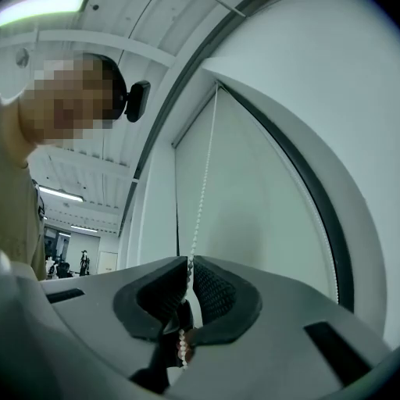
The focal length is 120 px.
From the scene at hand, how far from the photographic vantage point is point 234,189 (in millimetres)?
476

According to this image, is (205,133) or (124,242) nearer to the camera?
(205,133)

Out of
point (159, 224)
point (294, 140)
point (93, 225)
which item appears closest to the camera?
point (294, 140)

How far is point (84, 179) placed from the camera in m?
1.779

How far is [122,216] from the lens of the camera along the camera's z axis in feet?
9.707

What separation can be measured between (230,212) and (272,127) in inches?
14.69

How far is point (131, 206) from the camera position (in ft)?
8.102

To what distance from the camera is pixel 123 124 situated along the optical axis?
3.721 feet

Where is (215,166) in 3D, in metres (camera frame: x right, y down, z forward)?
(0.081, -0.175, 0.607)

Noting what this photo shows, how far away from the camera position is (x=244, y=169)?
454mm

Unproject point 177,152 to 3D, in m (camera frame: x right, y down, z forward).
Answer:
(-0.220, -0.476, 1.116)

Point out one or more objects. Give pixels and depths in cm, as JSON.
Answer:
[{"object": "pale fabric roller blind", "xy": [256, 196], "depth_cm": 39.2}]

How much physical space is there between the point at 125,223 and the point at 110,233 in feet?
10.652

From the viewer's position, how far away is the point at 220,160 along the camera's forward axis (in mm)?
589

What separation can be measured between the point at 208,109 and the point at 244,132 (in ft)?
1.777

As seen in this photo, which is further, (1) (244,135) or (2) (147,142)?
(2) (147,142)

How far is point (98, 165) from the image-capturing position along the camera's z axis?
1457 mm

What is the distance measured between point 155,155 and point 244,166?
82.9cm
